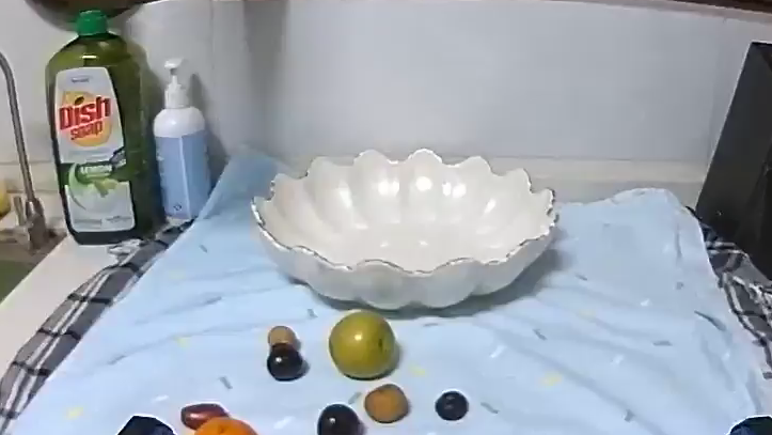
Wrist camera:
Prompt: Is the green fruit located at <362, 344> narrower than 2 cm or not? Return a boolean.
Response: false

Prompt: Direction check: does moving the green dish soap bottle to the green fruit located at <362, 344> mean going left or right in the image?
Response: right

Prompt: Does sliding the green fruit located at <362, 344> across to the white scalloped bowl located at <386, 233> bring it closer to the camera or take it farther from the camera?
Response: farther

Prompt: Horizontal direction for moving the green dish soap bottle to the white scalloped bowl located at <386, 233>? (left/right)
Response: right

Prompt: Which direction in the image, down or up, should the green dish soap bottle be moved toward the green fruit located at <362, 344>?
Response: down

